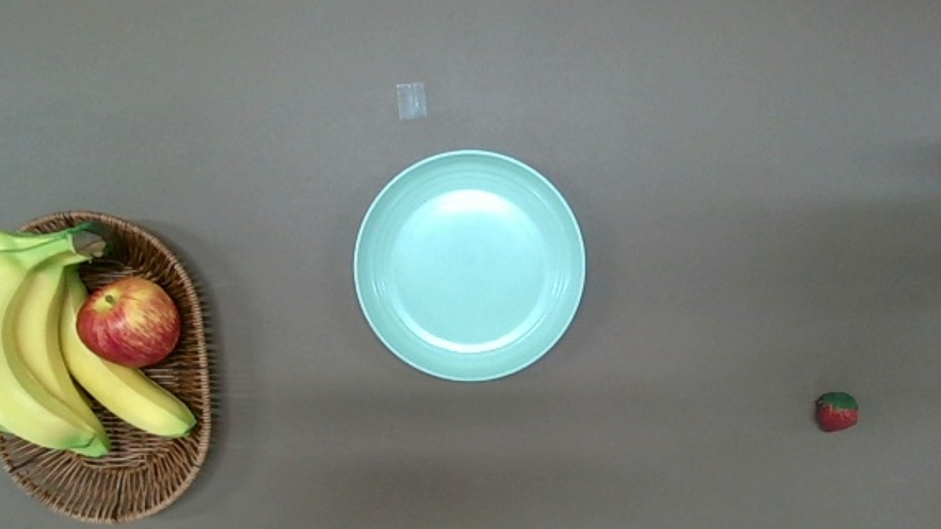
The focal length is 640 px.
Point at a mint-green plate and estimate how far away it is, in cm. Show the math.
Position in the image: (468, 256)
Endpoints: (355, 265), (584, 265)
Apparent size = 584 - 355 = 229 px
Actual size ≈ 19.6 cm
Distance from the camera = focal length × actual size / apparent size = 640 × 19.6 / 229 = 54.8 cm
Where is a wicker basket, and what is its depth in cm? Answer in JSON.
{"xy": [121, 486], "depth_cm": 58.8}
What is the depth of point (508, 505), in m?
0.595
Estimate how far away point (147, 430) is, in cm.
58.4
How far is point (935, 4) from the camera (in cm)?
53.3
